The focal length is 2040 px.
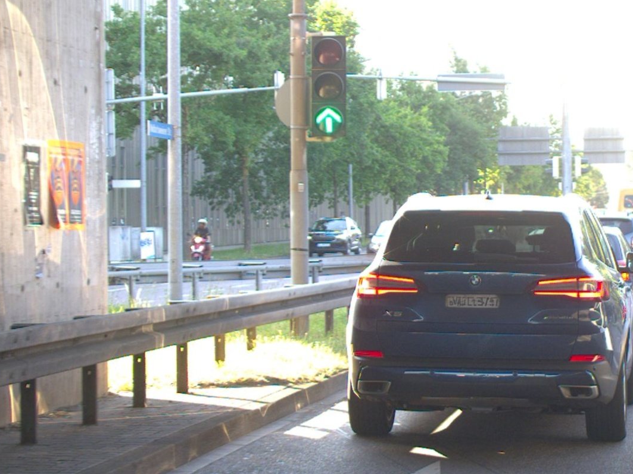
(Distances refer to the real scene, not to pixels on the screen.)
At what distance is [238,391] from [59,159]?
3051 millimetres

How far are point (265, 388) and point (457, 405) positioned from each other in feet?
12.5

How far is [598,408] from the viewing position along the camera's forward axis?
1353 centimetres

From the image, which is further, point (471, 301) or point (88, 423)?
point (88, 423)

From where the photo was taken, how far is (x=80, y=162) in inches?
604

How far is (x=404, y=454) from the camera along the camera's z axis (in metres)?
13.8

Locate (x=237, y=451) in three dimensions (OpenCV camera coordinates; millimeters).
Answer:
(-533, 1440, 13743)

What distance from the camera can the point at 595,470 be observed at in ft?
42.3

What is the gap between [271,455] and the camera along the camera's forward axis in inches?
534

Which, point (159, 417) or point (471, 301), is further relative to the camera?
point (159, 417)

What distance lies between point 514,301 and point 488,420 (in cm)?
98

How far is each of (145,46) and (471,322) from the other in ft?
190

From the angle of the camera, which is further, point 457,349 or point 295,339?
point 295,339

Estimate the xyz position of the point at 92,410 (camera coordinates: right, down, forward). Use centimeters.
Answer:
(-169, 129, 1538)

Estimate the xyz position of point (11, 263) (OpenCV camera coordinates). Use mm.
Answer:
(-2059, 175, 13818)

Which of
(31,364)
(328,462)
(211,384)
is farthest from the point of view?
(211,384)

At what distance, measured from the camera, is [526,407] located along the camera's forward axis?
1340 cm

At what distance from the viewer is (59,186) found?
48.5 feet

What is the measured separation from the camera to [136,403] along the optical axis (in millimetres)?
15884

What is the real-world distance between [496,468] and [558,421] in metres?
1.10

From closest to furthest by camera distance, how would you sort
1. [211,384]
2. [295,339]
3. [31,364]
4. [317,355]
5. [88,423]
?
[31,364], [88,423], [211,384], [317,355], [295,339]

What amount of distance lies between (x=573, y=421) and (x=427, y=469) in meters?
1.55

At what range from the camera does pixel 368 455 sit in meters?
13.6
